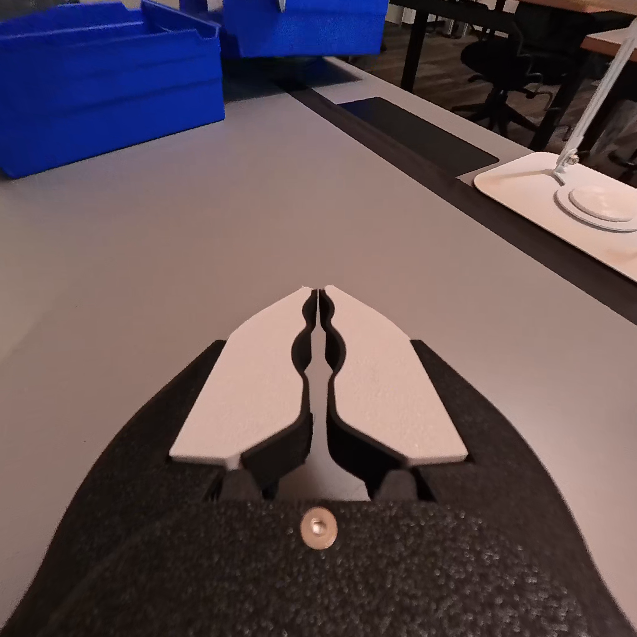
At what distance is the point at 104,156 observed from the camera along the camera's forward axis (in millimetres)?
365

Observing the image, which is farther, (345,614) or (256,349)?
(256,349)

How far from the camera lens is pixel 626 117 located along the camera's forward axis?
5.204 ft

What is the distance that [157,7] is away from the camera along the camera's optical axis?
401mm

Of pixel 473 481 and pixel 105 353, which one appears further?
pixel 105 353

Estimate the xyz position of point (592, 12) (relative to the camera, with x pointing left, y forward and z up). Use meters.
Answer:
(-0.936, 1.025, 1.052)

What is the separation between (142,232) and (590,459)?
37.2 cm

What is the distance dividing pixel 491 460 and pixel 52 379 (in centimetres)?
24.2

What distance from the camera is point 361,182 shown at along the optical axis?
1.156 feet

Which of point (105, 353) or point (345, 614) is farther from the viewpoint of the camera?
point (105, 353)

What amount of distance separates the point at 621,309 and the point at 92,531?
346 millimetres

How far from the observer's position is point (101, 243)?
273 mm

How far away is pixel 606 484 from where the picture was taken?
0.564ft

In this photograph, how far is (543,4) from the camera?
114.0cm

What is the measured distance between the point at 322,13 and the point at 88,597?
0.644 m

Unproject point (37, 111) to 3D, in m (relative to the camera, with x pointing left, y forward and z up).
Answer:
(0.281, 0.305, 0.208)

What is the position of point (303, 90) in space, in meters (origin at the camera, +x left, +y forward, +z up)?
(0.026, 0.524, 0.396)

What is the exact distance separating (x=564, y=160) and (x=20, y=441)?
0.552 metres

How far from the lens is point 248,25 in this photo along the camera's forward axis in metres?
0.405

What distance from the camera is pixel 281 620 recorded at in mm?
42

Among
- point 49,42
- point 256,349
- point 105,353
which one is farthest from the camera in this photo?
point 49,42

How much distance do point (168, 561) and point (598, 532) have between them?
0.690ft

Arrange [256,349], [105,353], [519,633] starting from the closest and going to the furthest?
[519,633] < [256,349] < [105,353]
